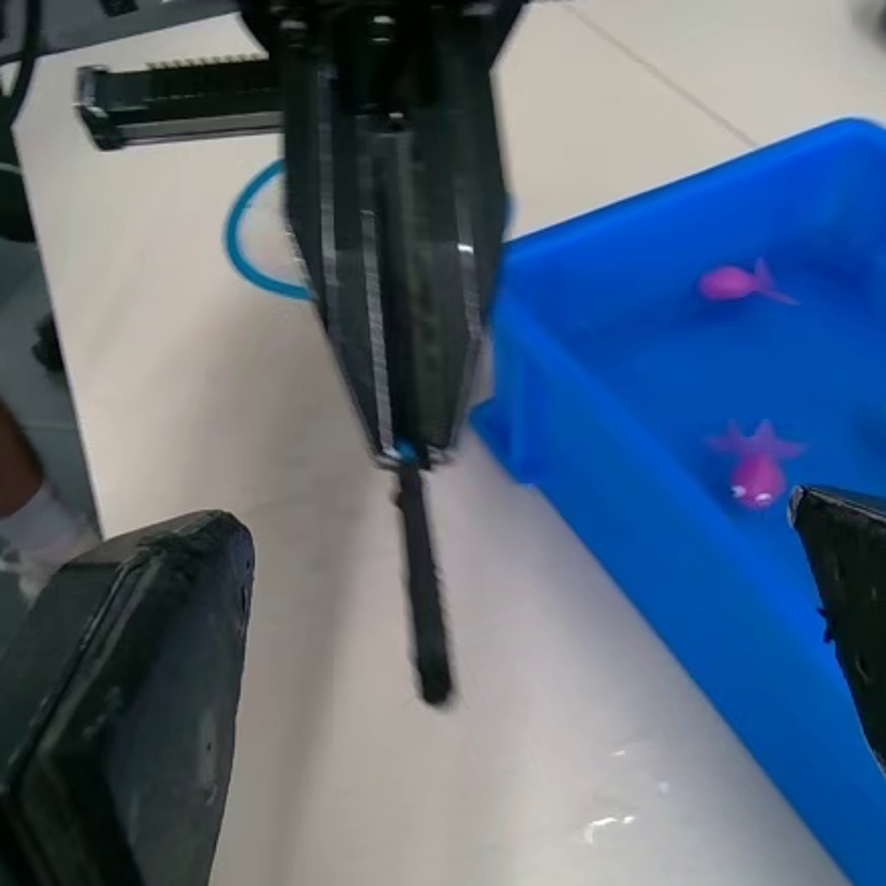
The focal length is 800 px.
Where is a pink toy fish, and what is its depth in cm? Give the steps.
Position in the image: (757, 474)
Edges: (717, 437), (786, 483)
Apparent span = √((786 − 717)² + (483 − 437)²) = 83 px
Physical span ≈ 3.1 cm
Depth = focal length × physical span ÷ apparent span = 800 × 3.1 ÷ 83 = 29.9 cm
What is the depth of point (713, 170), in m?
0.302
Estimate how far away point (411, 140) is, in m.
0.125
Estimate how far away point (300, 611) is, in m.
0.282
